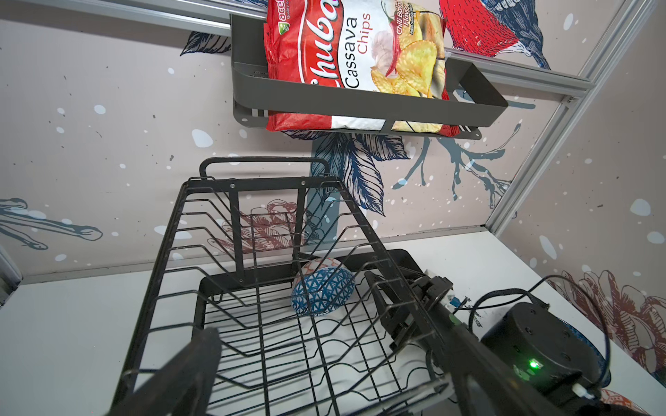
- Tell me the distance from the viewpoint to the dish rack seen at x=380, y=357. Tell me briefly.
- Approximately 38.1 centimetres.
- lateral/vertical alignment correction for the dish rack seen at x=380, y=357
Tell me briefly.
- 8.2 centimetres to the right and 29.4 centimetres down.
